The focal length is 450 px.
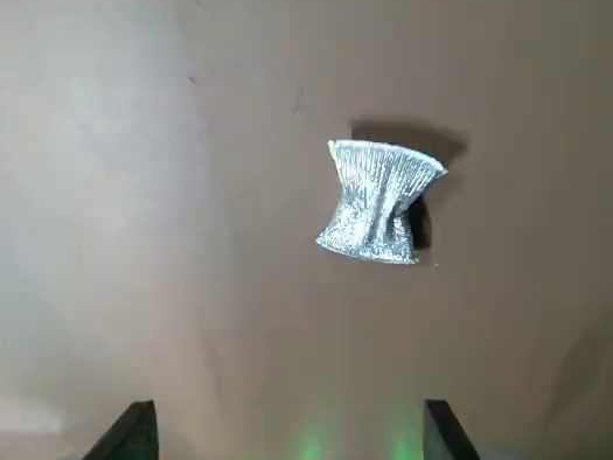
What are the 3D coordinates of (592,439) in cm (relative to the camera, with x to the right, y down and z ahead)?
(35.8, 26.3, 54.2)

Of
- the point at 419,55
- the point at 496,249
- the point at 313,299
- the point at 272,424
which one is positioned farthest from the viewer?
the point at 272,424

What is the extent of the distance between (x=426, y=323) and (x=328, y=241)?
149 millimetres

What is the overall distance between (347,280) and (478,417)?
0.266 meters

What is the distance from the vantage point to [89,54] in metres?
0.369

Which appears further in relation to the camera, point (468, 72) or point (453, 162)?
point (453, 162)

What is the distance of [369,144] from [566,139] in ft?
0.510

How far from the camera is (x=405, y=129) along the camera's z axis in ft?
1.201

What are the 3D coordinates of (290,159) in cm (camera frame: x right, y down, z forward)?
(-1.4, -6.1, 39.5)

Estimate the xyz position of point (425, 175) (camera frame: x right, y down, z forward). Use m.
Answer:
(0.095, -0.043, 0.359)

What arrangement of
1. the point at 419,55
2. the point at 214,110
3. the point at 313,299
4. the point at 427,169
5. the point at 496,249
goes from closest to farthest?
the point at 419,55, the point at 427,169, the point at 214,110, the point at 496,249, the point at 313,299

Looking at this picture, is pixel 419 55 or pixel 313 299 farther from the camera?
pixel 313 299

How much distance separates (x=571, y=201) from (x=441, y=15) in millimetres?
191

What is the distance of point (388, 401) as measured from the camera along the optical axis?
0.554 meters

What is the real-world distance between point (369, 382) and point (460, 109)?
0.340m

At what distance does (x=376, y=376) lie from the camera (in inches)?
20.97

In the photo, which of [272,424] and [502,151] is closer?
[502,151]

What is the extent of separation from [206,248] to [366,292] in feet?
0.556

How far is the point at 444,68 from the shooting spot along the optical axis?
1.102 ft

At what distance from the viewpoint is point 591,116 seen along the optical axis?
33.8 centimetres

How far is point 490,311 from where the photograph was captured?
454mm

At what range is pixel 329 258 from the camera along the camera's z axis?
44.7 cm

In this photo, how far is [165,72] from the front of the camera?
1.210 feet
